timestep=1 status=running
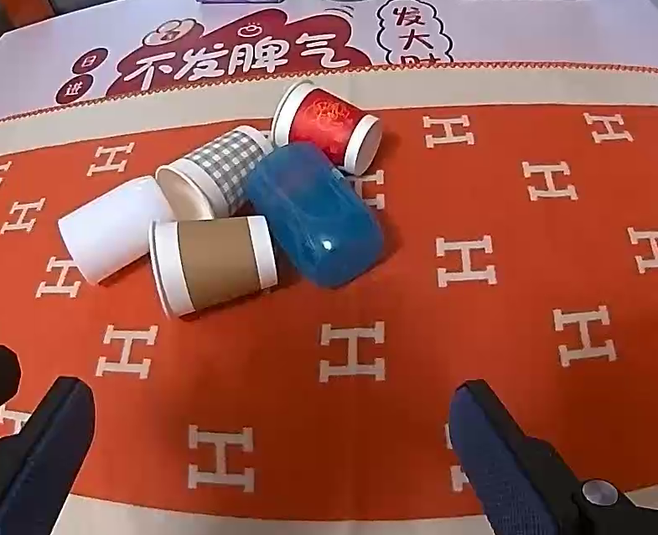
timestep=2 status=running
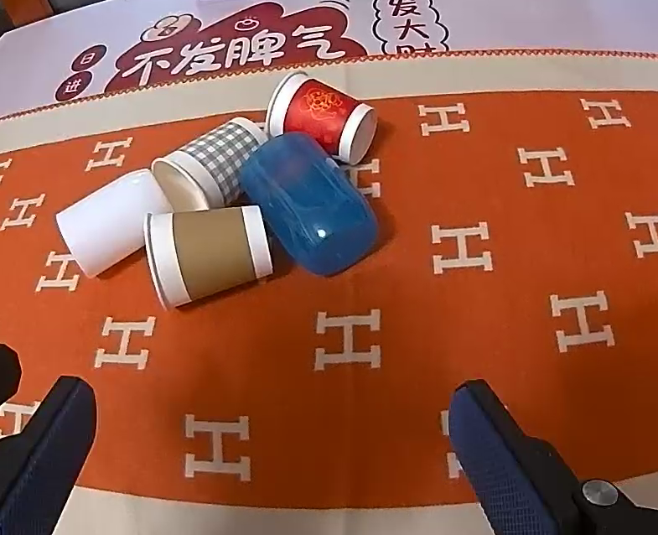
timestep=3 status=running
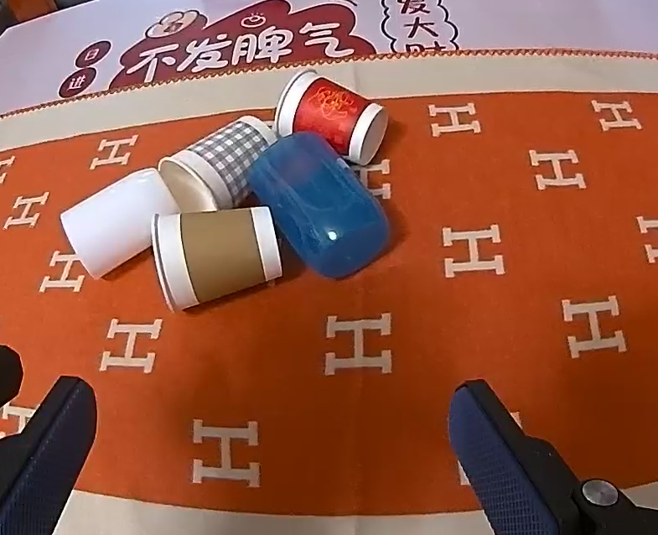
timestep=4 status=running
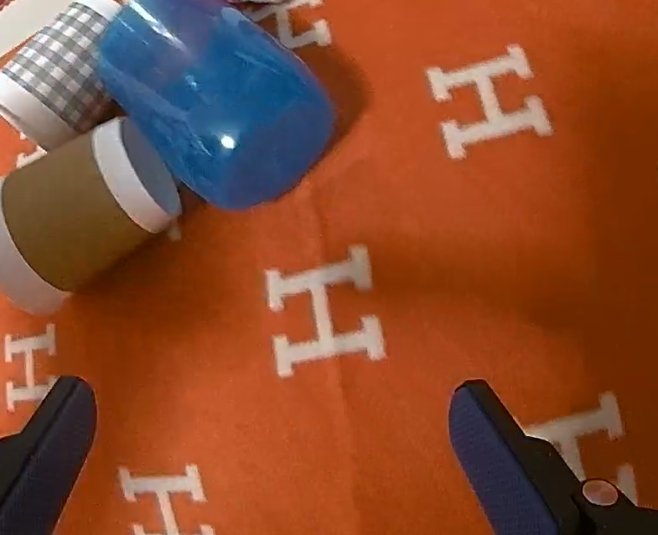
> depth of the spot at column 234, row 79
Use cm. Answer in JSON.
{"result_cm": 18.3}
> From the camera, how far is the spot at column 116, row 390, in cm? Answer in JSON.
{"result_cm": 23.3}
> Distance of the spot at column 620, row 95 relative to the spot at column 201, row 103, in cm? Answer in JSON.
{"result_cm": 17.7}
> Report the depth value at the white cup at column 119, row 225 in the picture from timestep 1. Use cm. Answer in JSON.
{"result_cm": 39.3}
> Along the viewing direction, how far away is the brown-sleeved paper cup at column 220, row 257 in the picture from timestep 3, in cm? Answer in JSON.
{"result_cm": 35.2}
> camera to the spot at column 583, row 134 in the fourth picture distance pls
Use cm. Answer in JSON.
{"result_cm": 19.2}
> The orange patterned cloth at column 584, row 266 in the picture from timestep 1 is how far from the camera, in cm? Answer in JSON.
{"result_cm": 38.2}
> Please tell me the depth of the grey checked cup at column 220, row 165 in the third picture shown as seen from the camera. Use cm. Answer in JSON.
{"result_cm": 39.0}
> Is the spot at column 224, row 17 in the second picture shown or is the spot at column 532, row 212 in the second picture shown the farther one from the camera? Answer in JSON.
{"result": "spot at column 224, row 17 in the second picture shown"}
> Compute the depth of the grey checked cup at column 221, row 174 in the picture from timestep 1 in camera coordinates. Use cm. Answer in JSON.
{"result_cm": 39.7}
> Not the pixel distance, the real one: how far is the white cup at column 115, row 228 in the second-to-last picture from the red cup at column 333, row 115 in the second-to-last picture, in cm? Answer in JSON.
{"result_cm": 20.1}
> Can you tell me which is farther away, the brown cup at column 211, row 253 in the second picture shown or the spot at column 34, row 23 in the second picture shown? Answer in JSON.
{"result": "spot at column 34, row 23 in the second picture shown"}
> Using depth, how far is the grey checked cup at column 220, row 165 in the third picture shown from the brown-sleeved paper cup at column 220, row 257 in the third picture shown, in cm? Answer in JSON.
{"result_cm": 8.2}
